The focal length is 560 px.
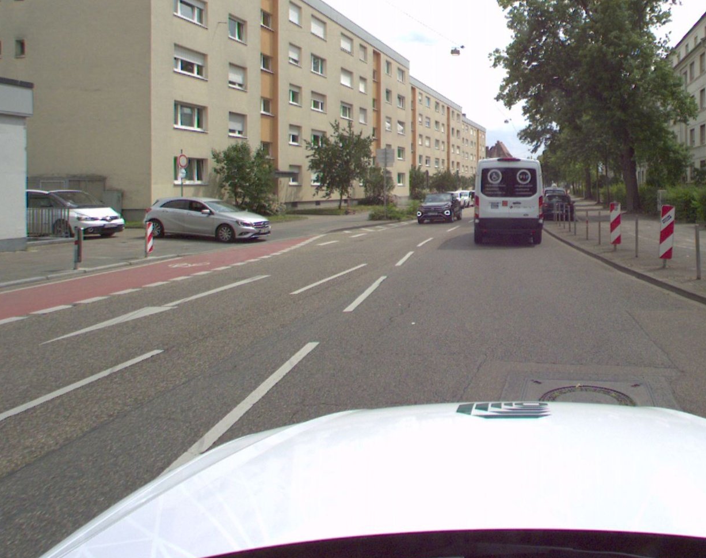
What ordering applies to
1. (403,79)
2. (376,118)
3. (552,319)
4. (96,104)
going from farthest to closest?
(403,79) > (376,118) > (96,104) > (552,319)

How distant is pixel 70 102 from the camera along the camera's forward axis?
2975 cm

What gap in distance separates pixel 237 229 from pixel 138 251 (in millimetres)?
3297

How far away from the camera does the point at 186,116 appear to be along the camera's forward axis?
102ft

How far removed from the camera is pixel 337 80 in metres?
45.0

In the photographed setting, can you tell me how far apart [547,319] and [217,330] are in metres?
3.80

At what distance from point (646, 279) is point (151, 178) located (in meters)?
24.7

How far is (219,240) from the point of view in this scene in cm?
1991

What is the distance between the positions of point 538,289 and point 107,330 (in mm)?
5590

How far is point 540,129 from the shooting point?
2694 inches

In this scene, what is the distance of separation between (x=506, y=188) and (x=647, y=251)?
13.8ft

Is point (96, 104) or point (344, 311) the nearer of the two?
point (344, 311)

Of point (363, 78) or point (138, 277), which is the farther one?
point (363, 78)

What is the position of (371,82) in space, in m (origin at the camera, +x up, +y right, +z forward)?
(17.90, 1.72, 51.10)

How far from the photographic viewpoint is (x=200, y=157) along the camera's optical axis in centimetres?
3159

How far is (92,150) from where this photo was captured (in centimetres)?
2959

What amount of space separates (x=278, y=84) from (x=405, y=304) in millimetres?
32739

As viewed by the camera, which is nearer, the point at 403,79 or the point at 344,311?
the point at 344,311

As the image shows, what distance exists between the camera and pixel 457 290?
8.59 meters

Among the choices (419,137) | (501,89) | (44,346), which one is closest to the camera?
(44,346)

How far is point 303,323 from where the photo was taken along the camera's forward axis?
7.07m

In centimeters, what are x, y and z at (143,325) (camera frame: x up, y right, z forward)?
(-49, -240, 781)

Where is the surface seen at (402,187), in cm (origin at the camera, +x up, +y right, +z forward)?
(965, 549, 6039)
